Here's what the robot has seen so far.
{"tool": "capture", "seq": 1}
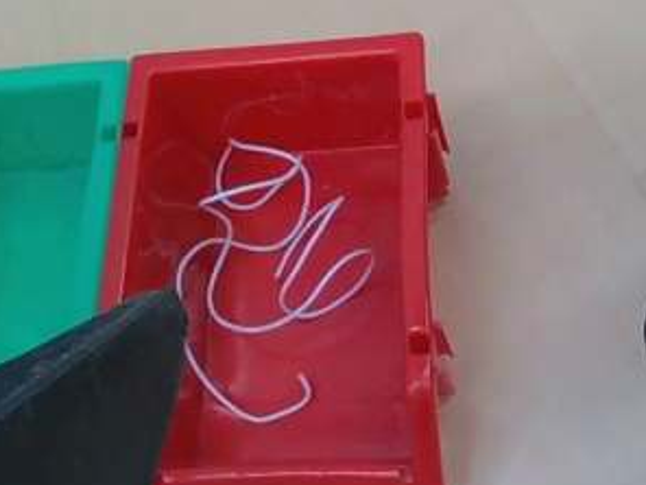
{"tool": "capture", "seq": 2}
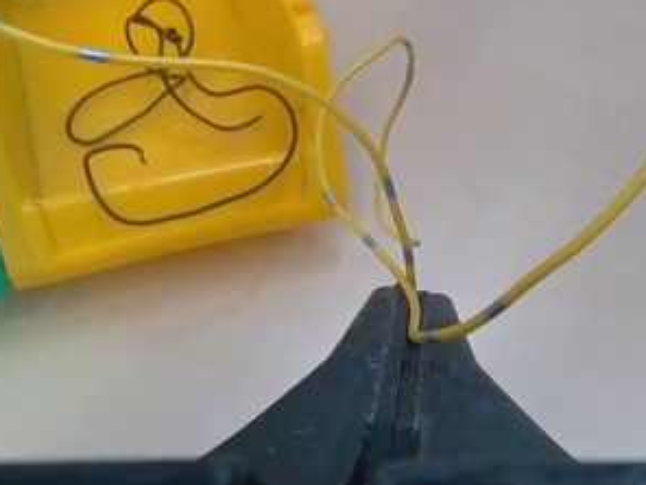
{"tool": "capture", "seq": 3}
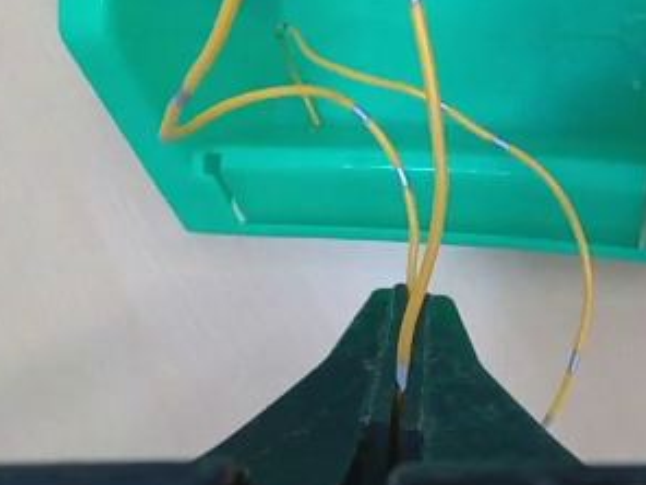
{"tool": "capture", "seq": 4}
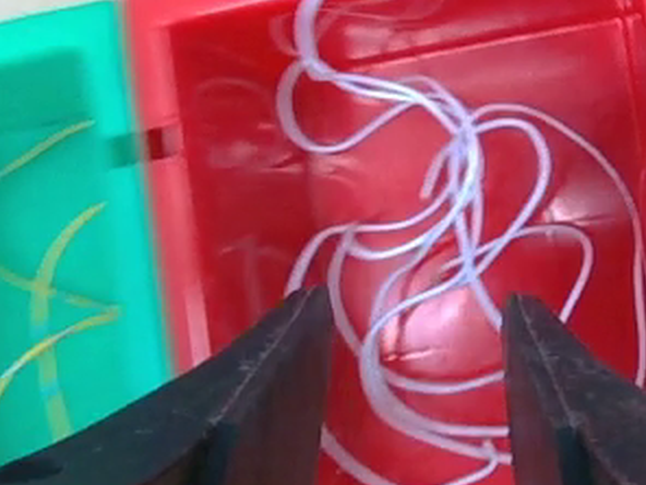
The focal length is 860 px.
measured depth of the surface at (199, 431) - 9cm.
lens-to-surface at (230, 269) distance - 21cm.
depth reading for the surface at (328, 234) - 26cm.
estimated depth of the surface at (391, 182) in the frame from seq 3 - 18cm.
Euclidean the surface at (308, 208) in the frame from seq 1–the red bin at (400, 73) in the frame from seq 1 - 9cm.
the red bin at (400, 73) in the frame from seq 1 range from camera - 32cm.
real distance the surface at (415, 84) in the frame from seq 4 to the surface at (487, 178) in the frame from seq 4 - 4cm.
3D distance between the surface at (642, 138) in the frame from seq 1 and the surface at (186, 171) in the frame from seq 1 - 20cm.
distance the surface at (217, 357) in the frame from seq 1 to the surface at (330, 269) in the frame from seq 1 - 6cm.
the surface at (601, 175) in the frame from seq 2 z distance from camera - 37cm.
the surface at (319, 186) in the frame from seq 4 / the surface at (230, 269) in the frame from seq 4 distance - 6cm.
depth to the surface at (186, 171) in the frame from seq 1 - 37cm.
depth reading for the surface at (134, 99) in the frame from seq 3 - 17cm.
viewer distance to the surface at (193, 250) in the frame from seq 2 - 34cm.
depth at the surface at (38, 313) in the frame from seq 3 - 26cm.
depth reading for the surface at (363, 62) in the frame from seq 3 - 22cm.
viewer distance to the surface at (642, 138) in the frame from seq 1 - 37cm.
